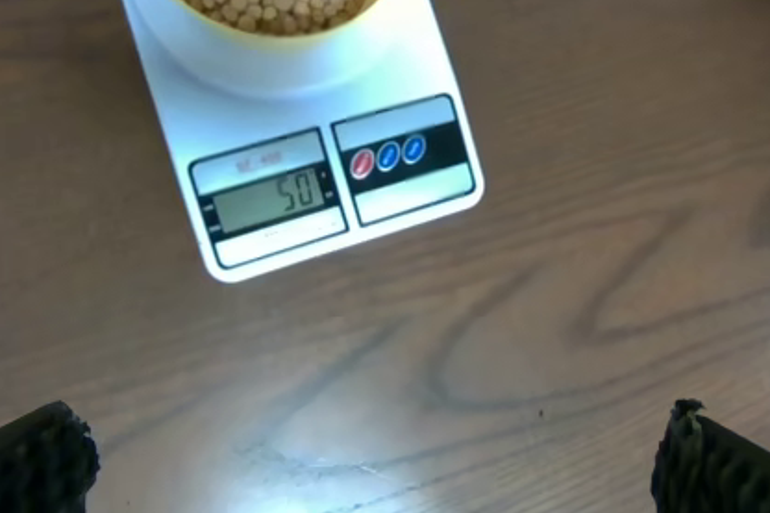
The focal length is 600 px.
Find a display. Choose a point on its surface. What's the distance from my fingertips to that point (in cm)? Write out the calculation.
Where the fingertips would meet: at (374, 448), depth ≈ 9.5 cm
Display: at (267, 200), depth ≈ 30.0 cm
Forward = object depth - fingertip depth = 30.0 - 9.5 = 20.5 cm
Right of the fingertips ≈ -5.5 cm
Down from the fingertips ≈ -5.1 cm
Distance = √(forward² + right² + down²) = √(20.5² + (-5.5)² + (-5.1)²) = 21.8 cm
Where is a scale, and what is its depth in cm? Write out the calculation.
Pixel: (328, 162)
Edges: (158, 110), (436, 25)
Span in pixels = √((436 - 158)² + (110 - 25)²) = 291 px
True span ≈ 15.0 cm
Distance from the camera = focal length · true span / span in pixels = 600 · 15.0 / 291 = 30.9 cm
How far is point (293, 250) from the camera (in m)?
0.304
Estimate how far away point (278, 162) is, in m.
0.301
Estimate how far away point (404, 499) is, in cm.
31.8
